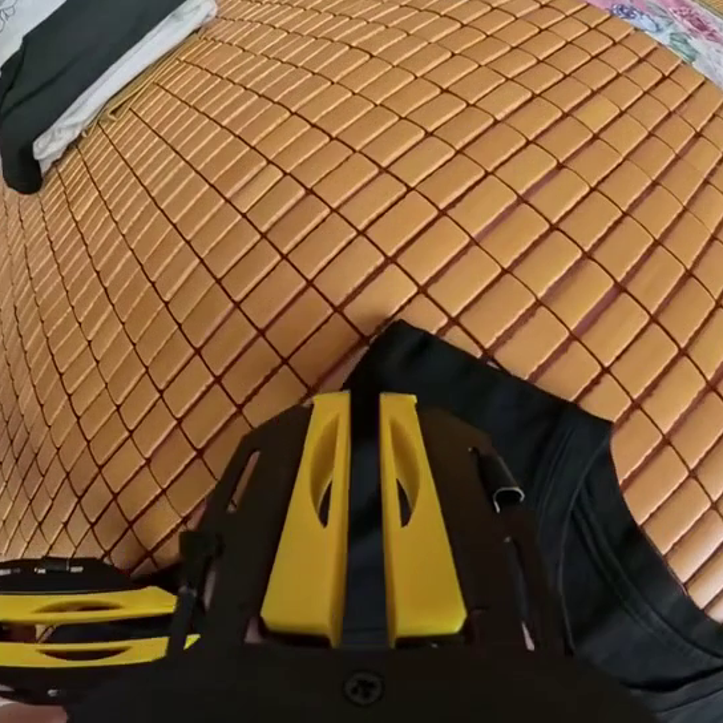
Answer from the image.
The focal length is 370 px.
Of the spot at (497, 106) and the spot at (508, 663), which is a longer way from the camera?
The spot at (497, 106).
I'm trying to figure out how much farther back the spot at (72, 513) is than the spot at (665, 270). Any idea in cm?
Roughly 6.7 centimeters.
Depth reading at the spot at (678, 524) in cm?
Roughly 13.6 centimeters.
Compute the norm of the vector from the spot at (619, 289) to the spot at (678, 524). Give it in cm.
Roughly 12.7 centimeters.
